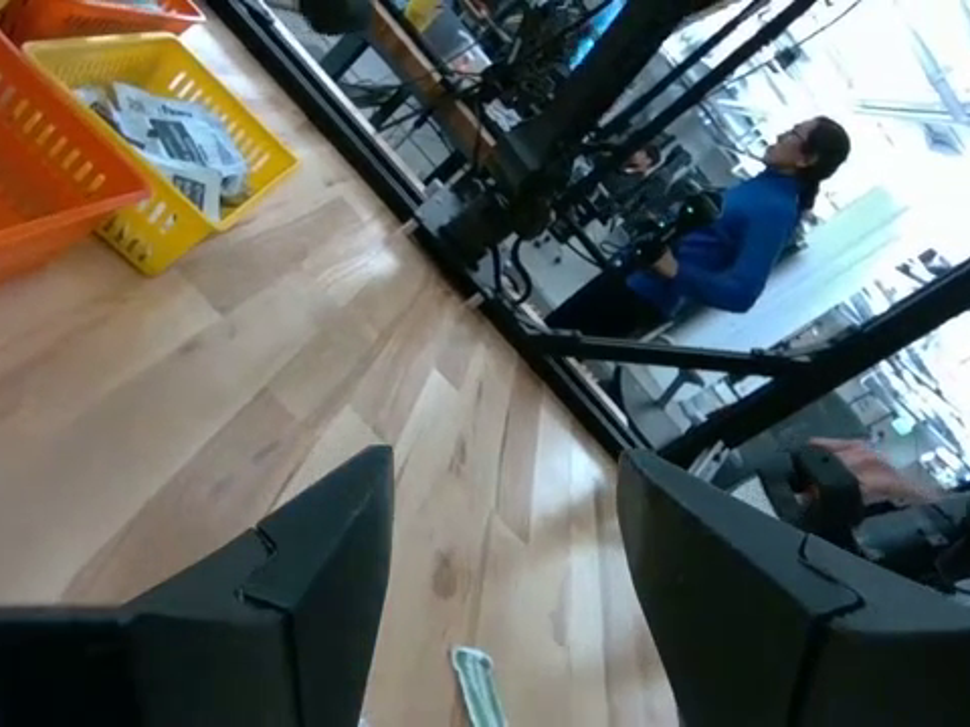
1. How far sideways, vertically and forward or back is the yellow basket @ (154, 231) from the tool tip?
left 157 millimeters, then up 9 millimeters, then forward 235 millimeters
